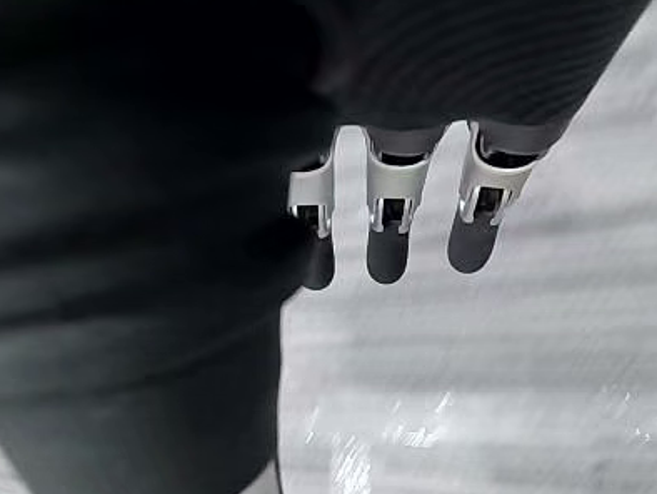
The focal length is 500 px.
Q1. Relative to the camera, is the spot at 471,79 farther off than the spot at 599,177?
A1. No.

Q2. Depth-wise, which is further back, the spot at 384,366 or the spot at 371,90?
A2. The spot at 384,366.

Q3. Camera distance of the spot at 37,304? No need to be exact.
A3. 5 cm.

Q4. Tell me how far into the scene the spot at 569,454 sits, measured from the camera. No need to be exact.
A4. 49 cm.

Q5. Let me know the depth of the spot at 152,312. No need to be exact.
A5. 5 cm.

Q6. need distance the spot at 371,90 to the spot at 384,366
No need to be exact.
A6. 56 cm.

Q7. Tell me how far it is between the spot at 471,79 and the spot at 569,454. No need to be exact.
A7. 54 cm.

